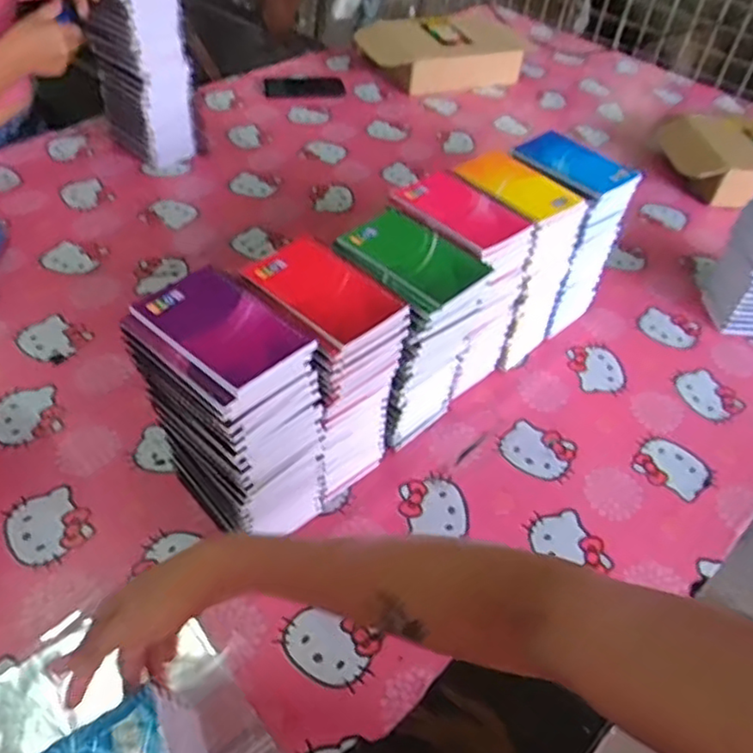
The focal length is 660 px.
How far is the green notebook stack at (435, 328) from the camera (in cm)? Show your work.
Endpoints: (388, 207), (445, 412)
True span ≈ 22.5 cm
Apparent span = √((445 − 388)² + (412 − 207)²) = 213 px
Distance from the camera = focal length × true span / apparent span = 660 × 22.5 / 213 = 69.7 cm
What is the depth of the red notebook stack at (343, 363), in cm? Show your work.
Endpoints: (291, 241), (374, 469)
True span ≈ 24.3 cm
Apparent span = √((374 − 291)² + (469 − 241)²) = 243 px
Distance from the camera = focal length × true span / apparent span = 660 × 24.3 / 243 = 66.0 cm
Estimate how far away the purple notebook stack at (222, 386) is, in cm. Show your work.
Endpoints: (191, 272), (297, 529)
True span ≈ 25.4 cm
Apparent span = √((297 − 191)² + (529 − 272)²) = 278 px
Distance from the camera = focal length × true span / apparent span = 660 × 25.4 / 278 = 60.3 cm
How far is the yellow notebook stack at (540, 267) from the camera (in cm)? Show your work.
Endpoints: (476, 156), (522, 362)
True span ≈ 26.0 cm
Apparent span = √((522 − 476)² + (362 − 156)²) = 211 px
Distance from the camera = focal length × true span / apparent span = 660 × 26.0 / 211 = 81.3 cm
